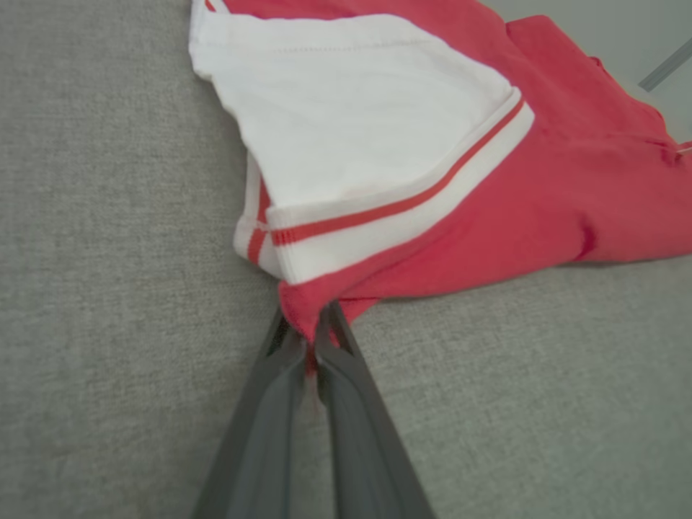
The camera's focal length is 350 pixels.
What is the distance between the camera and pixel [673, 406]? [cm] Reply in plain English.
Pixel [673, 406] has a depth from the camera of 16.0 centimeters.
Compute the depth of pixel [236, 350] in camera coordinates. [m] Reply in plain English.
Pixel [236, 350] appears at a camera distance of 0.090 meters.
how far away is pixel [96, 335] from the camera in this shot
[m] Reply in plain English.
Pixel [96, 335] sits 0.078 meters from the camera.
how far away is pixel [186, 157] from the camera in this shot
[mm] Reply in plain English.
Pixel [186, 157] sits 113 millimeters from the camera.
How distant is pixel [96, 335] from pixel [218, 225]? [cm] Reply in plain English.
The direct distance between pixel [218, 225] and pixel [96, 335] works out to 4.4 centimeters.
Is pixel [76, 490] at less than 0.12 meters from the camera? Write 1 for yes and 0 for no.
1
